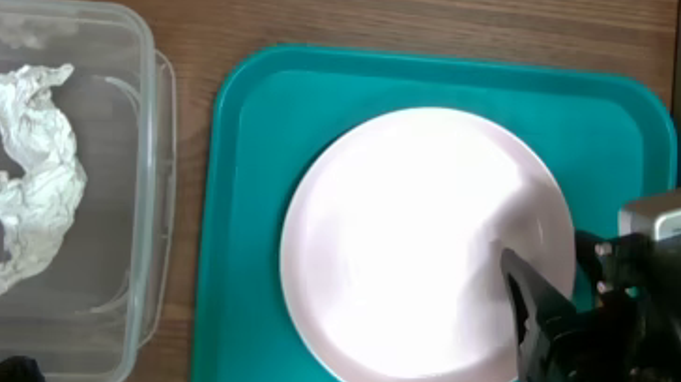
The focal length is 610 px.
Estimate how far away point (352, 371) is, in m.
0.376
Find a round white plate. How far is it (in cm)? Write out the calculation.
Position in the image: (431, 191)
Edges: (344, 381), (503, 129)
Size in the image = √((503 − 344)² + (381 − 129)²) = 298 px
Real size ≈ 18.6 cm
Distance from the camera = focal length × real size ÷ size in the image = 610 × 18.6 ÷ 298 = 38.1 cm
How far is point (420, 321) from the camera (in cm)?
39.2
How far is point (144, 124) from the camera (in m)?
0.289
